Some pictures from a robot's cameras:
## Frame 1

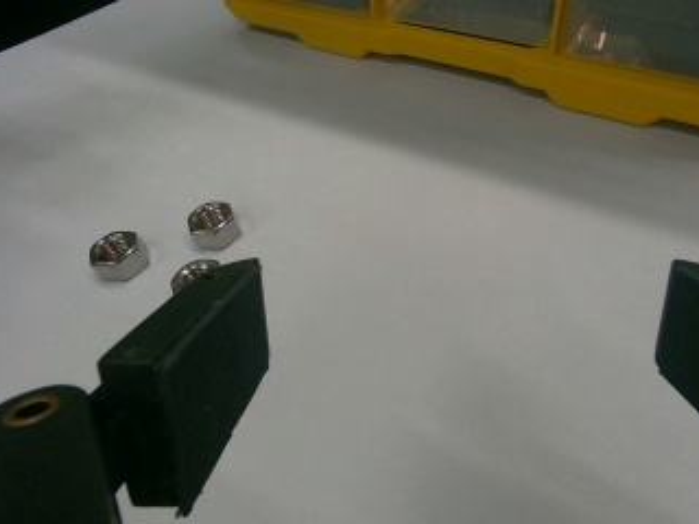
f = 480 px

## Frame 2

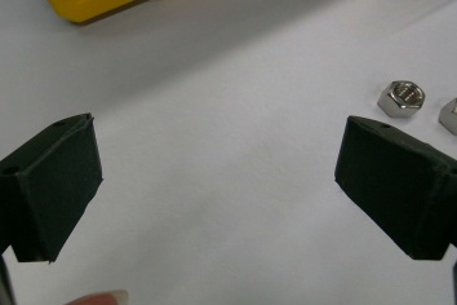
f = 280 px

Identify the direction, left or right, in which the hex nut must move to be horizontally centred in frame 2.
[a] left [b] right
a
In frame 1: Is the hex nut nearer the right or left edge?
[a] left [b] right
a
